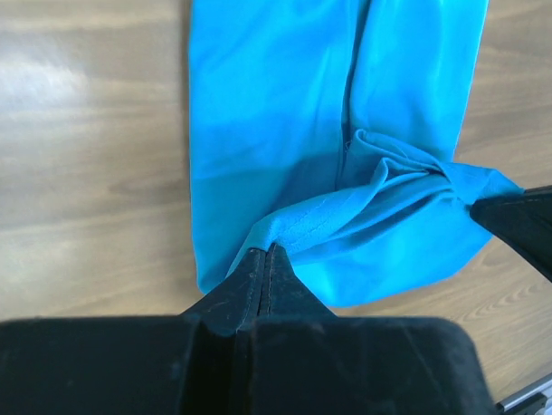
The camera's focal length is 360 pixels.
Operator: Measure how far the spot at pixel 355,270 and the spot at pixel 147,149 are from each other. [m] Reply in plain English.
Robot: The 3D distance between the spot at pixel 355,270 and the spot at pixel 147,149 comes to 0.146 metres.
Operator: Say the depth of the spot at pixel 219,9. [m] Reply in plain English.
Robot: The camera depth at the spot at pixel 219,9 is 0.179 metres.
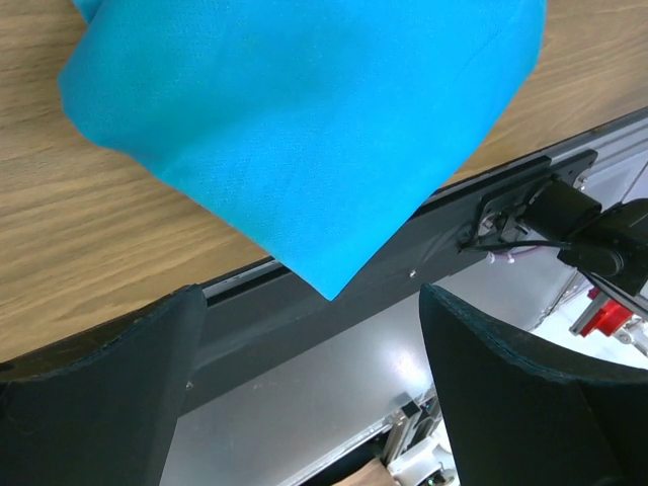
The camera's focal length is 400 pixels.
Operator: Measure how far the spot at pixel 97,213 and the spot at pixel 544,154 are from each other. [m] Reply in plain English.
Robot: The 3D distance between the spot at pixel 97,213 and the spot at pixel 544,154 comes to 0.423 metres.
Operator: Say the depth of the spot at pixel 544,154. [m] Reply in plain English.
Robot: The camera depth at the spot at pixel 544,154 is 0.422 metres.
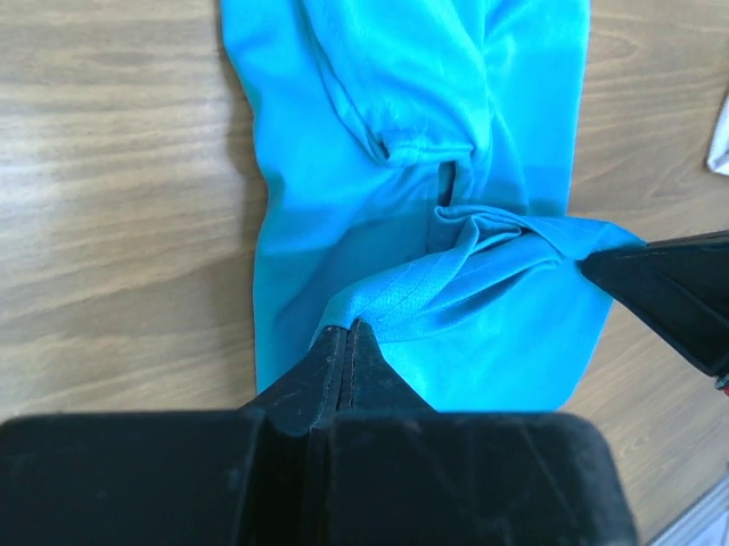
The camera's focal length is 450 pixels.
Operator: Measure how far the spot at pixel 607,389 and the spot at pixel 309,149 are from each other. [m] Reply in plain English.
Robot: The 3D distance between the spot at pixel 607,389 and the spot at pixel 309,149 comes to 0.358 metres.
Operator: Say the depth of the spot at pixel 338,258. [m] Reply in plain English.
Robot: The camera depth at the spot at pixel 338,258 is 0.211 metres.
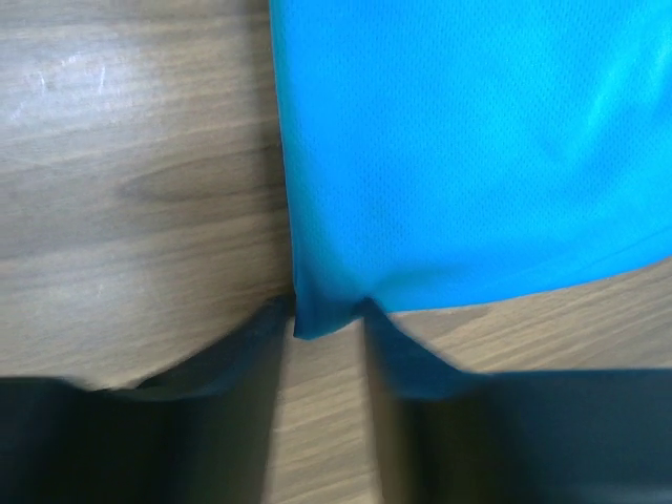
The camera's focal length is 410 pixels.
Operator: Measure how far the spot at pixel 520,269 and the spot at pixel 585,288 are from each other. [m] Reply in plain English.
Robot: The 3D distance between the spot at pixel 520,269 and the spot at pixel 585,288 comes to 0.062 metres.
Operator: Say the depth of the spot at pixel 43,153. [m] Reply in plain English.
Robot: The camera depth at the spot at pixel 43,153 is 0.110 metres.
